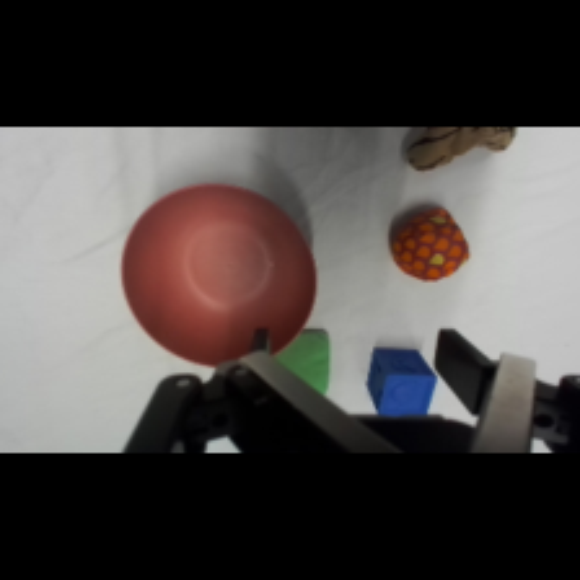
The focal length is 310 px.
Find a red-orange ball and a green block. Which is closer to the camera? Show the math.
Red-orange ball: at (431, 244), depth ≈ 28.1 cm
Green block: at (309, 358), depth ≈ 34.7 cm
Comparison: 28.1 < 34.7
Answer: red-orange ball
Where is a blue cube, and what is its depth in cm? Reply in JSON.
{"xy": [400, 381], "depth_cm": 33.3}
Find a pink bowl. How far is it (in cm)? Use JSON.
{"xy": [218, 273], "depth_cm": 33.8}
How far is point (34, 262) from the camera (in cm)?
32.9
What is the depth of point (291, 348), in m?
0.349
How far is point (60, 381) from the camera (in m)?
0.382
